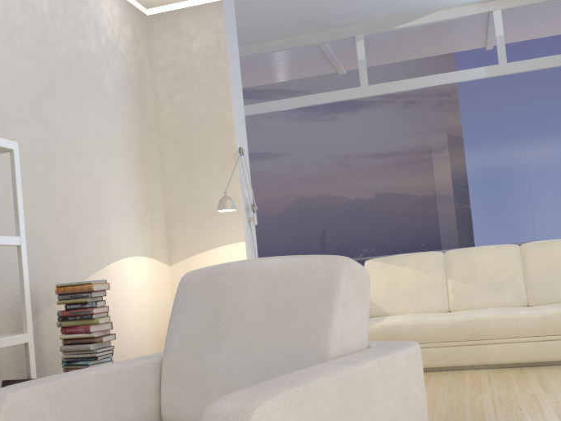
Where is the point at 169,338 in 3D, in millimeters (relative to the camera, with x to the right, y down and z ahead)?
(-346, 401, 2241)

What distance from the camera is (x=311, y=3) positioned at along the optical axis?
774 cm

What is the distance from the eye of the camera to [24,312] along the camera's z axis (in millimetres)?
3399

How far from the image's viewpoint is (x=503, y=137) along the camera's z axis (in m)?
8.18

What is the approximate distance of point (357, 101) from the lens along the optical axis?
14.4m

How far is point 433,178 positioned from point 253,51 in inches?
280

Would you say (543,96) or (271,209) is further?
(271,209)

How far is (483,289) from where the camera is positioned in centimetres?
562

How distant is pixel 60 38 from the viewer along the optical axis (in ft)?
16.2

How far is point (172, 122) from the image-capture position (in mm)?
6352

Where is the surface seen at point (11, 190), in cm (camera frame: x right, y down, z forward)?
(-156, -11, 417)

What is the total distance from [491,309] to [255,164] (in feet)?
27.4

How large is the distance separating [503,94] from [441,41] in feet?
4.74

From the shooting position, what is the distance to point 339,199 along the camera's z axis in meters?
14.0

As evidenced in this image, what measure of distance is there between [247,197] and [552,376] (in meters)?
2.90

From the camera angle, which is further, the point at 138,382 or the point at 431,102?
the point at 431,102

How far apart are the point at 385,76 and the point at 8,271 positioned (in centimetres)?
1227

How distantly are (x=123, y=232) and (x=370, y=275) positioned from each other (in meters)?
2.01

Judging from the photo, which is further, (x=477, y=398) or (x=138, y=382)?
(x=477, y=398)

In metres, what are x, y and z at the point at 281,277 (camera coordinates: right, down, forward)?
(0.00, 0.19, 2.09)

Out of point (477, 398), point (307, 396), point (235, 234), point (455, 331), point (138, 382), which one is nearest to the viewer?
point (307, 396)

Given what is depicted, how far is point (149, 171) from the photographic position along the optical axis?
611 centimetres

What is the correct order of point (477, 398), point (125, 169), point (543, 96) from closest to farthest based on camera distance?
point (477, 398), point (125, 169), point (543, 96)
